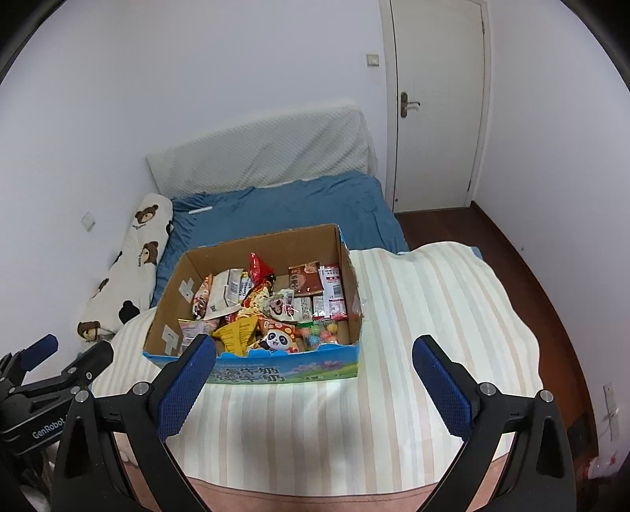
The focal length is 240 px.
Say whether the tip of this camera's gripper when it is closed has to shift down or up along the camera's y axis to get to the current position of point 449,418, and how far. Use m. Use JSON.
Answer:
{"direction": "down", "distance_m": 0.020}

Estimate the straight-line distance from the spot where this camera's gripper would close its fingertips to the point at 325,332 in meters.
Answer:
0.257

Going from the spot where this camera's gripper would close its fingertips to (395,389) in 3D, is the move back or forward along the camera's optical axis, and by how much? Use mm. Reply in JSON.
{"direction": "forward", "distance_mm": 179}

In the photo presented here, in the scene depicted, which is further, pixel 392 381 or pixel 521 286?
pixel 521 286

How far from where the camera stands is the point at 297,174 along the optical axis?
1596 mm

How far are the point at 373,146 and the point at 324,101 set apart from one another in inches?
19.24

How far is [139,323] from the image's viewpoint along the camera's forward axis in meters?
0.465

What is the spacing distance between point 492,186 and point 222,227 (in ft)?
7.150

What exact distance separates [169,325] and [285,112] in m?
1.456

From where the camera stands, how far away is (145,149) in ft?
4.286

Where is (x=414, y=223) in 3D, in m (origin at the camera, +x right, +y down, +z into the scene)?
(0.850, -0.368, 1.911)

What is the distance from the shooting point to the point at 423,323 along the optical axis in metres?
0.370

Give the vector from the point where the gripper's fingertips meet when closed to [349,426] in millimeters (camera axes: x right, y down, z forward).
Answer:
(49, 193, 163)

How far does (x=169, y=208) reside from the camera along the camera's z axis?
134.4 cm

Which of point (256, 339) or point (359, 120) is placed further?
point (359, 120)

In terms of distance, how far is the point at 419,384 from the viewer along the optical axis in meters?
0.305

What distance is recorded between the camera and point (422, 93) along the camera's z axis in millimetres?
1269

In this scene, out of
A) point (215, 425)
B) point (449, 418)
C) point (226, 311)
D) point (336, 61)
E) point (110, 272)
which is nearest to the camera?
point (449, 418)

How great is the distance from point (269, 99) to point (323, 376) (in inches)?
62.02

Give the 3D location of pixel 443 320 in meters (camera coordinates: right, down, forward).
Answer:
(0.222, 0.091, 0.366)

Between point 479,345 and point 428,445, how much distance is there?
0.599ft

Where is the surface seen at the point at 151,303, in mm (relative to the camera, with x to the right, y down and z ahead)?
(-784, 173, 969)

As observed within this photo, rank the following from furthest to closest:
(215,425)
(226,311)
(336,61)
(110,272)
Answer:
(336,61) → (110,272) → (226,311) → (215,425)

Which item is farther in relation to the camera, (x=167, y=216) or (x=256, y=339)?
(x=167, y=216)

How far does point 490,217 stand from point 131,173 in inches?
114.67

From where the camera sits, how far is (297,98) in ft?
4.222

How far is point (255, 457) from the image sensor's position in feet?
0.912
